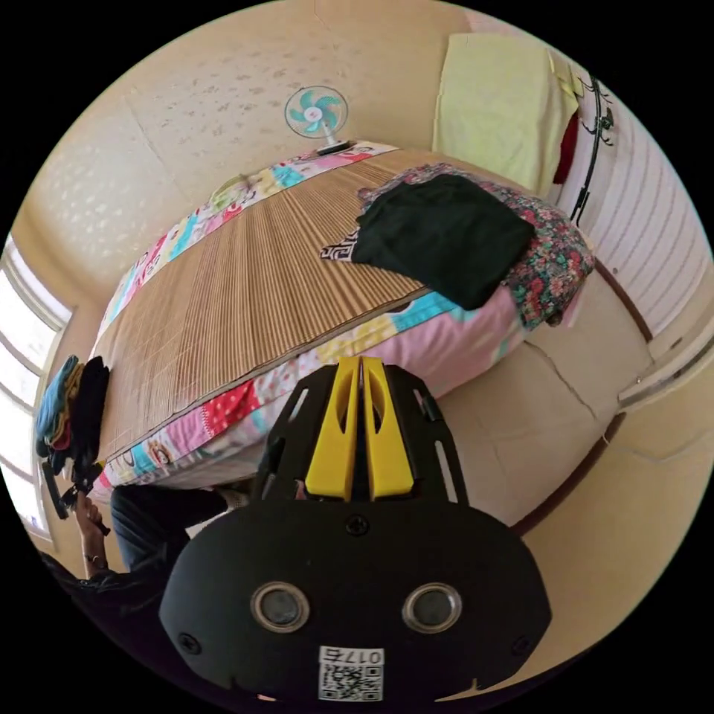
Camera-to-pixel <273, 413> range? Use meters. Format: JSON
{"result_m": 0.306}

